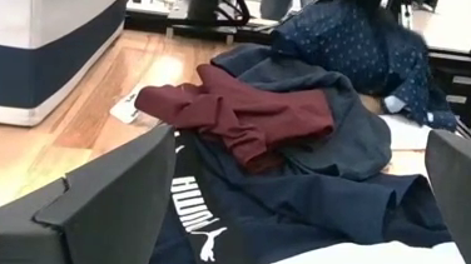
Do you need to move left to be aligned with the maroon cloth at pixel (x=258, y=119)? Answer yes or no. Yes
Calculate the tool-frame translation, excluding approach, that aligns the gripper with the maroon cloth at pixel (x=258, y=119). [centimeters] 1.9 centimeters to the left, then 13.1 centimeters down
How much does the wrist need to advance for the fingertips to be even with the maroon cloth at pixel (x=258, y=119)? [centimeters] 30.4 centimeters
